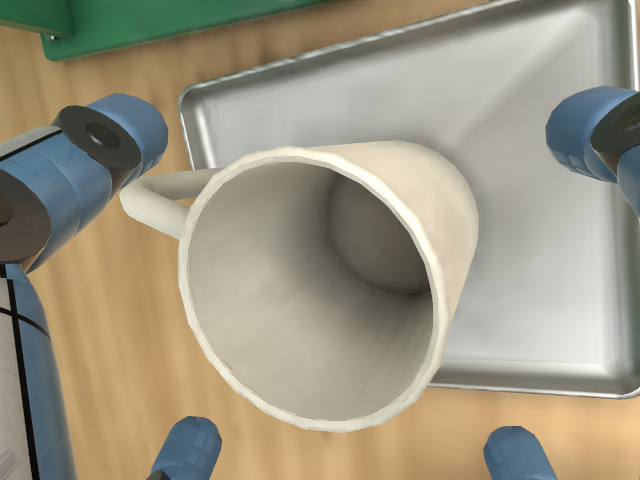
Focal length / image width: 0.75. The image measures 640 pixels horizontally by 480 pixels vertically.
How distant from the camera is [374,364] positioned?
0.559 ft

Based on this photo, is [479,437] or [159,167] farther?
[159,167]

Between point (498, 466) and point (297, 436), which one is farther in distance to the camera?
point (297, 436)

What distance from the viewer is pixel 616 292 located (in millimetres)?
195

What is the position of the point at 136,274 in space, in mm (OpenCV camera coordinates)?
(-118, 22, 312)

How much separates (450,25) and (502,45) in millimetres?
22

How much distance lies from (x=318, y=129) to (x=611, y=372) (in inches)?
6.51

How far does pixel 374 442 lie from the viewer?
26.7cm

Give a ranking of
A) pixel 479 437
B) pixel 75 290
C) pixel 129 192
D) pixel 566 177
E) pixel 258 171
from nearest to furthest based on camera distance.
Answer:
1. pixel 258 171
2. pixel 129 192
3. pixel 566 177
4. pixel 479 437
5. pixel 75 290

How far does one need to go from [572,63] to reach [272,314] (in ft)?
0.483

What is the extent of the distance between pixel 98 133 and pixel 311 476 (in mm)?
262

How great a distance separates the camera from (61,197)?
0.241ft

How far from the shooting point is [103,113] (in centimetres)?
9.7

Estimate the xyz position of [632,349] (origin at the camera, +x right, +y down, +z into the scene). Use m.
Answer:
(0.126, 0.044, 0.195)

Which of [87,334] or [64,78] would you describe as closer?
[64,78]

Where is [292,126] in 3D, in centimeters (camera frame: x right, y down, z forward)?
(-1.3, -5.5, 23.6)

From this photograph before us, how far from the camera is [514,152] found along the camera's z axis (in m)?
0.198

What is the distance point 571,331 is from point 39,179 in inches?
8.10

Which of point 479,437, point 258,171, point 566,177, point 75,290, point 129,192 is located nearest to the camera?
point 258,171

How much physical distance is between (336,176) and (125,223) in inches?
6.03

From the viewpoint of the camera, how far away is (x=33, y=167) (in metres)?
0.072

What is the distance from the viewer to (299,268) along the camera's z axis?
0.694 feet

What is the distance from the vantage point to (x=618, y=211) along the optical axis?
0.612ft
